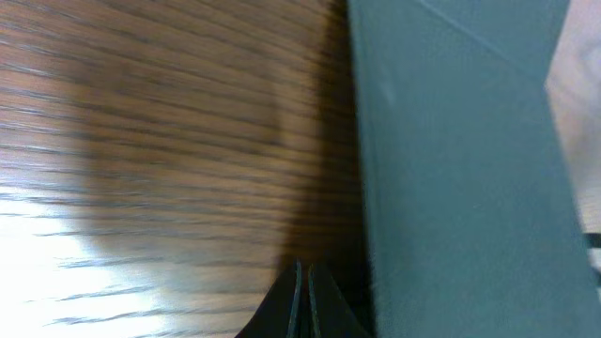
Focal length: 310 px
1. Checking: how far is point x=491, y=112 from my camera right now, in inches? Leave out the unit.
7.8
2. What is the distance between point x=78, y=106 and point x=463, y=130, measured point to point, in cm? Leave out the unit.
18.9
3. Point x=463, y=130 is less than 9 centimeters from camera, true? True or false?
false
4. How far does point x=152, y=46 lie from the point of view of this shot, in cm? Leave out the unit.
10.0
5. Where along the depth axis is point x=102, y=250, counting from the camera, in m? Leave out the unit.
0.105
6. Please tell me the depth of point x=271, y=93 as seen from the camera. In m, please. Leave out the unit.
0.125
